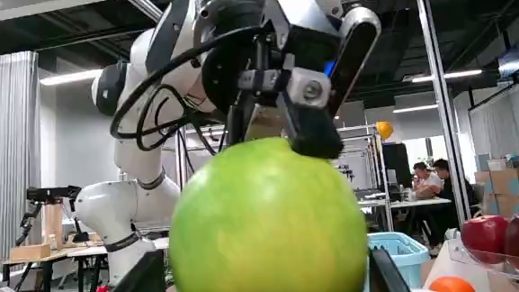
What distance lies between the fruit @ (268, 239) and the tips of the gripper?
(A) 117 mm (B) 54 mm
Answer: B
